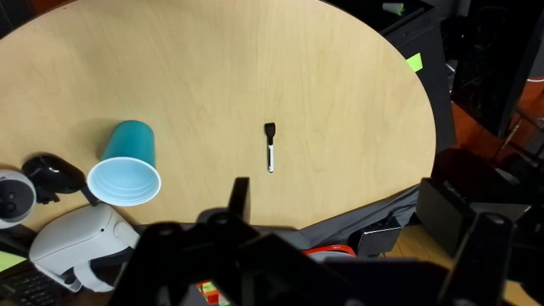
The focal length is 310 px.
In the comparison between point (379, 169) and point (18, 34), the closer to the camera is point (18, 34).
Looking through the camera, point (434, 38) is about 0.797 m away.
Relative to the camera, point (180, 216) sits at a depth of 0.682 m.
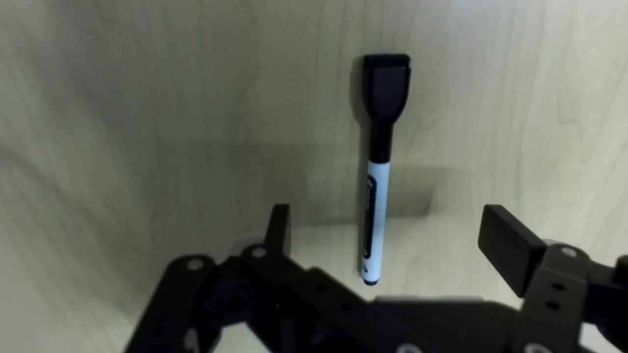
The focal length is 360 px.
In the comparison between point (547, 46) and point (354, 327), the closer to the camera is point (354, 327).
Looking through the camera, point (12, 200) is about 0.160 m away.
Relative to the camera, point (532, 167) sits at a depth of 0.185 m.
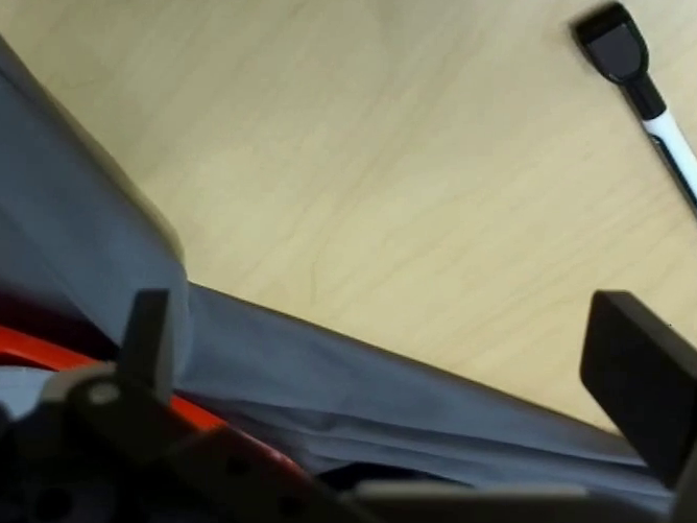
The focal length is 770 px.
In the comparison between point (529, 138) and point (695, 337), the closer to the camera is point (529, 138).
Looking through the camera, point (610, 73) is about 0.300 m away.
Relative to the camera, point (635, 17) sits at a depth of 0.295 m.
